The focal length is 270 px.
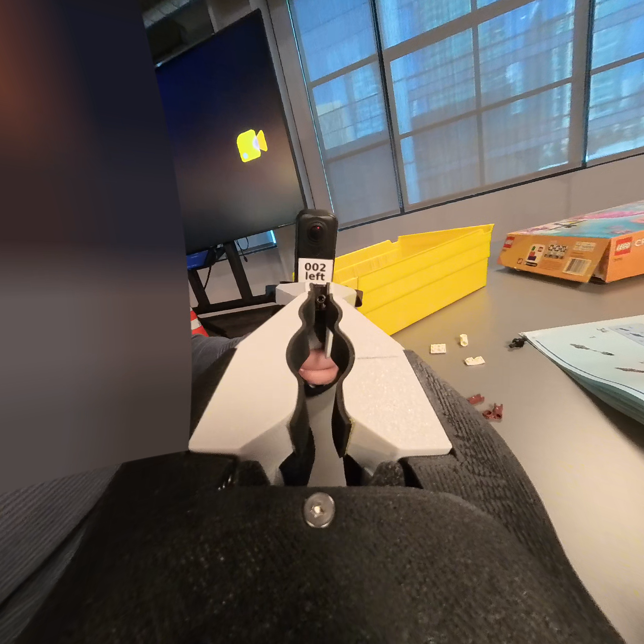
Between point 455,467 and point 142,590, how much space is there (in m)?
0.061

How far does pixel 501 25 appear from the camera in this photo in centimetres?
220.4

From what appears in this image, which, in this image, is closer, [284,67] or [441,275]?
[441,275]

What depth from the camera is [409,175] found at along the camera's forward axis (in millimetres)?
2731

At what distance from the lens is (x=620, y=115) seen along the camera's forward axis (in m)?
2.235

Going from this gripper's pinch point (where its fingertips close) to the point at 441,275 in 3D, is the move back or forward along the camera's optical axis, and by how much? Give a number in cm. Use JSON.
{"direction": "forward", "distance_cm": 25.3}

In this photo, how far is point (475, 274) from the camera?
449 millimetres

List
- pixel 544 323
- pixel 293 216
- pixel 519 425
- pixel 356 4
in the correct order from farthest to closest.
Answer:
1. pixel 356 4
2. pixel 293 216
3. pixel 544 323
4. pixel 519 425

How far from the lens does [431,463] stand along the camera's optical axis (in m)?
0.061

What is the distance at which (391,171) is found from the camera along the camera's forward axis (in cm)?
275.3

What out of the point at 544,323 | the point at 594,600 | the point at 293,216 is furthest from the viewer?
the point at 293,216

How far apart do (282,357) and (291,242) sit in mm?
2971

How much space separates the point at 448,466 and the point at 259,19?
196.0cm

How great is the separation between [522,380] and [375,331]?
0.213 metres

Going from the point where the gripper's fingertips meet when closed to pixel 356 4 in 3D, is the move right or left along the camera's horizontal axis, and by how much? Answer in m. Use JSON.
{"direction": "right", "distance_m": 0.295}

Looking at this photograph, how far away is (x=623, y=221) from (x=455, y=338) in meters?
0.329

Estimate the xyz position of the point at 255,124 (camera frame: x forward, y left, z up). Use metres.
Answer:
(1.460, 0.358, 1.067)

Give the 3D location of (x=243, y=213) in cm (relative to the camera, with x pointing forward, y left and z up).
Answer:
(165.3, 47.9, 66.6)

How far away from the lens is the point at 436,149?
260.2 cm

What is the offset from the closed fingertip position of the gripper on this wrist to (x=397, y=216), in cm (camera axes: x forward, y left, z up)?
(268.7, -79.2, 109.9)

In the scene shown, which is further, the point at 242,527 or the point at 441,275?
the point at 441,275

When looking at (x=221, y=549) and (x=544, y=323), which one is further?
(x=544, y=323)

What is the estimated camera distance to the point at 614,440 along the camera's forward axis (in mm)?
170

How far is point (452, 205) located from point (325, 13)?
204.6 centimetres

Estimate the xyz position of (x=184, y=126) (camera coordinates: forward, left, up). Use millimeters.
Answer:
(1538, 780, 1110)

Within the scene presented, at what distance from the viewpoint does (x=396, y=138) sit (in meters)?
2.639

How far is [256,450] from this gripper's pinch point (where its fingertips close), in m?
0.100
